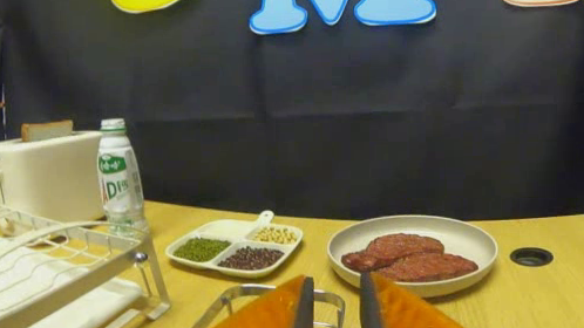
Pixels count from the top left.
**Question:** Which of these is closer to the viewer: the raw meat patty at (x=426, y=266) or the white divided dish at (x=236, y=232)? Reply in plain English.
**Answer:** Comparing how far the raw meat patty at (x=426, y=266) and the white divided dish at (x=236, y=232) are from the camera, the nearer is the raw meat patty.

